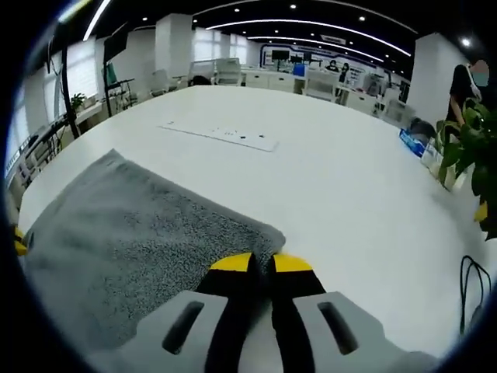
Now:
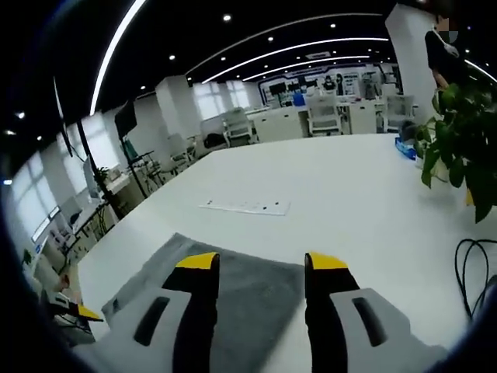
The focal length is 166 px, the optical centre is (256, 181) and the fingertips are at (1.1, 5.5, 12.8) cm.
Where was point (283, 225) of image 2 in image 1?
[267, 163]
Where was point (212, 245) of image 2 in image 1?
[148, 169]
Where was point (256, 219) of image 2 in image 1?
[227, 148]
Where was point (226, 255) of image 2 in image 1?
[159, 186]
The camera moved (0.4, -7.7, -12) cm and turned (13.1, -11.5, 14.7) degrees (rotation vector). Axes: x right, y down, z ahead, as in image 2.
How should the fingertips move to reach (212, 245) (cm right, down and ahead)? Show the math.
Same point in image 1: (148, 169)
Lens distortion: too large to triangulate
Estimated depth: about 34.4 cm
Right of the camera: about -10.1 cm
Down from the camera: about 14.3 cm
From the fingertips = (right, down, depth) - fingertips = (-10.1, 14.3, 34.4) - (1.1, 5.5, 12.8) = (-11.2, 8.8, 21.6) cm
Would closing now pinch that exact spot? no
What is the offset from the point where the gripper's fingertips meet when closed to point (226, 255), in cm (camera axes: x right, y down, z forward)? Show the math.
Same point in image 1: (159, 186)
Lens distortion: too large to triangulate
Estimated depth: about 30.6 cm
Right of the camera: about -6.2 cm
Down from the camera: about 14.9 cm
From the fingertips = (right, down, depth) - fingertips = (-6.2, 14.9, 30.6) - (1.1, 5.5, 12.8) = (-7.3, 9.4, 17.8) cm
Would closing now pinch that exact spot? no
